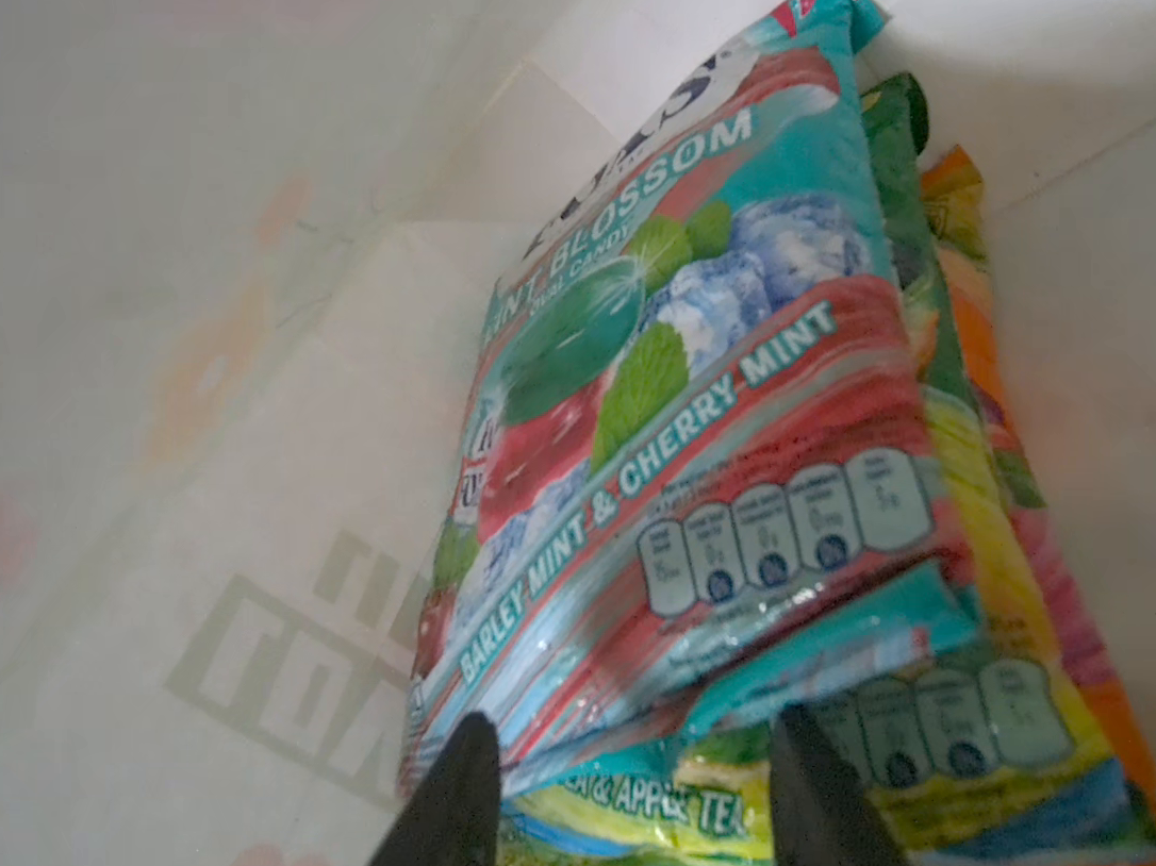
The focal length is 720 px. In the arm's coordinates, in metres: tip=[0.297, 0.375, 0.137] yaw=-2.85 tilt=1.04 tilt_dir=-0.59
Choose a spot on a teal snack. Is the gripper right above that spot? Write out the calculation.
Teal snack: at (691, 416)
Going straight down, the gripper lands at: (705, 728)
Offset right in the picture ≈ -0.002 m
Offset up in the picture ≈ 0.043 m
Picture right, in the arm's axes = (cos(yaw), sin(yaw)) = (cos(-2.85), sin(-2.85)) = (-0.958, -0.287)
Picture up, in the arm's axes = (-sin(yaw), cos(yaw)) = (0.287, -0.958)
Move = offset right × picture right + offset up × picture up = -0.002 × (-0.958, -0.287) + 0.043 × (0.287, -0.958) = (0.014, -0.041) m
Goal = tip + move = (0.297, 0.375) + (0.014, -0.041) = (0.311, 0.334) m
Length of the move = √(0.014² + (-0.041)²) = 0.043 m
Lined up (within 0.02 m)? 0.043 ≥ 0.02, so no
